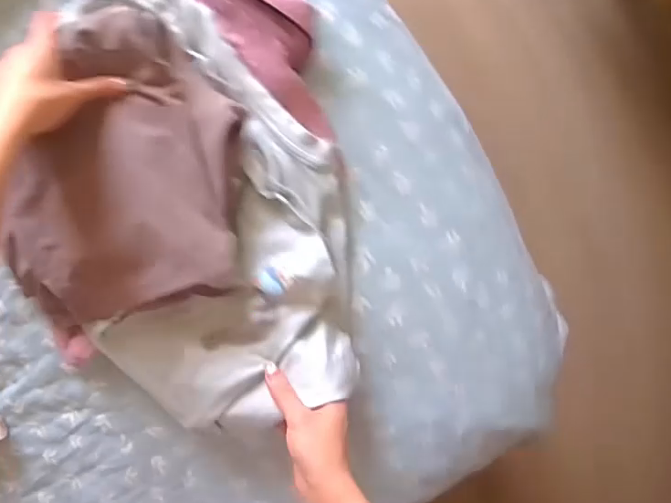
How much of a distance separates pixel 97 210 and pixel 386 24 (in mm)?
317

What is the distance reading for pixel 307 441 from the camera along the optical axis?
0.431 metres

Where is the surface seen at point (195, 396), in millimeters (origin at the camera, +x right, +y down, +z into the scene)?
(-123, 131, 485)

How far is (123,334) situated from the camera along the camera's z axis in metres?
0.474

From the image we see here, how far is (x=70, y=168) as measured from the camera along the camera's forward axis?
42.8 cm

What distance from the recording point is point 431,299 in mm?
524

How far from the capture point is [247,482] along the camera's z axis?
53.4 centimetres

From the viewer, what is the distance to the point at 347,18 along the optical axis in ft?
1.620

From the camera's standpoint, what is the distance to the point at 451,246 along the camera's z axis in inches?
20.56

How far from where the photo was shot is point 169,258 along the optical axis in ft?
1.453

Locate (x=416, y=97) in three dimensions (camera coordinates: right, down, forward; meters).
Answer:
(0.079, -0.143, 0.515)

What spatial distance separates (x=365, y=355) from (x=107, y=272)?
25.0 cm

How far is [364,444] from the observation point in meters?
0.550

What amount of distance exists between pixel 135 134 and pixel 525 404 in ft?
1.582

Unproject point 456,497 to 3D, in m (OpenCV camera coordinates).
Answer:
(0.287, 0.534, 1.151)
